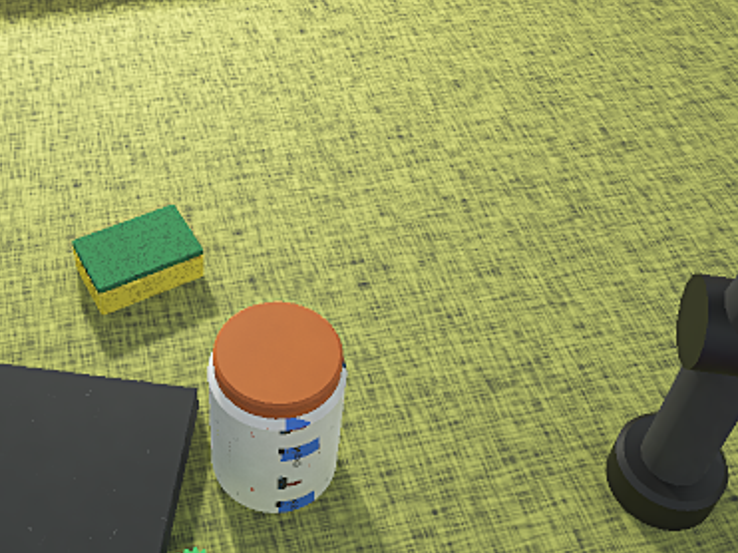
Operator: Is the box @ (28, 546) nearer the camera than the point at (500, 30), or is it the reverse?
Robot: Of the box @ (28, 546) and the point at (500, 30), the one in front from the camera's view is the box @ (28, 546).
Operator: Is the point at (297, 410) nearer the camera than the point at (563, 313), or is it the reverse?
Robot: Of the point at (297, 410) and the point at (563, 313), the one in front from the camera's view is the point at (297, 410).
Operator: Is the point at (227, 488) nearer the camera than the point at (287, 122), or is it the reverse?
Robot: Of the point at (227, 488) and the point at (287, 122), the one in front from the camera's view is the point at (227, 488).
Operator: What's the distance to the point at (679, 448) from the camera position? Roughly is fine.
Robot: In camera coordinates, the point at (679, 448) has a depth of 66 centimeters.
Operator: If I'm looking through this camera, how far away is the jar @ (275, 406)? Roughly is fine.
Robot: Along the camera's viewing axis, the jar @ (275, 406) is 59 centimeters out.
Operator: Measure the straight-line distance from the jar @ (275, 406) to the box @ (28, 546). Roughly is fine.
Robot: The distance from the jar @ (275, 406) to the box @ (28, 546) is 18 centimeters.
Operator: How far away does the point at (164, 530) sit from the point where this was shot? Roughly is fine.
Robot: The camera is separated from the point at (164, 530) by 64 centimeters.
